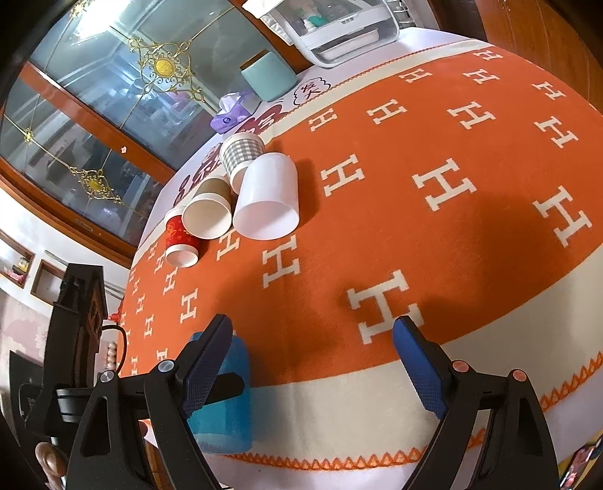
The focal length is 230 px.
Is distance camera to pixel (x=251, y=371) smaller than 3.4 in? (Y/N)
N
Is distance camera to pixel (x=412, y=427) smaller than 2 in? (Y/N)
N
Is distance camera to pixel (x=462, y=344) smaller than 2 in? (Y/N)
N
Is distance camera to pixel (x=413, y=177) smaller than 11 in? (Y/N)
Y
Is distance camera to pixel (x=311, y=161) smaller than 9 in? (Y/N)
N
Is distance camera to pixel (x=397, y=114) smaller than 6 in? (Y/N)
N
